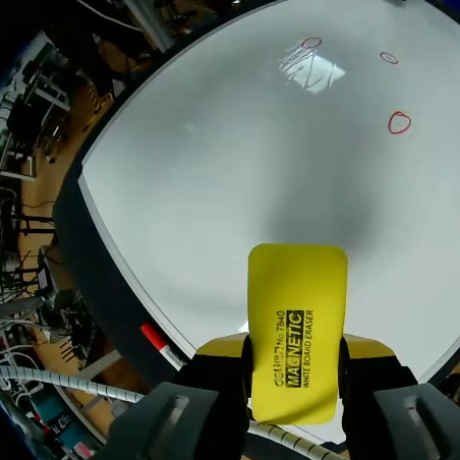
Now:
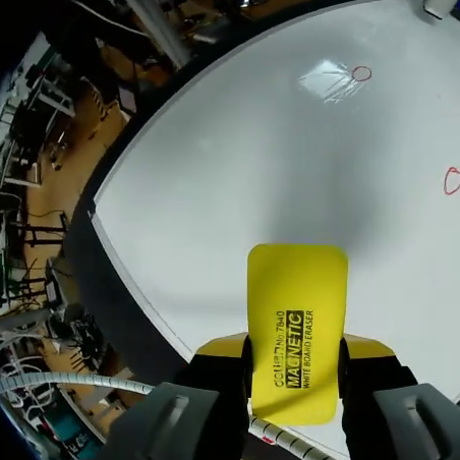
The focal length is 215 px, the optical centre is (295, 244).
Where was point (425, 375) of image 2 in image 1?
[387, 329]
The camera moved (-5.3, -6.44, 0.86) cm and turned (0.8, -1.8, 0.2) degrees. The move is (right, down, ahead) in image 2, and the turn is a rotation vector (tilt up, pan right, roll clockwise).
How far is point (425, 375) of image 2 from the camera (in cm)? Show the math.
Same point in image 1: (387, 329)
Lens distortion: too large to triangulate
Estimated depth: about 18.7 cm
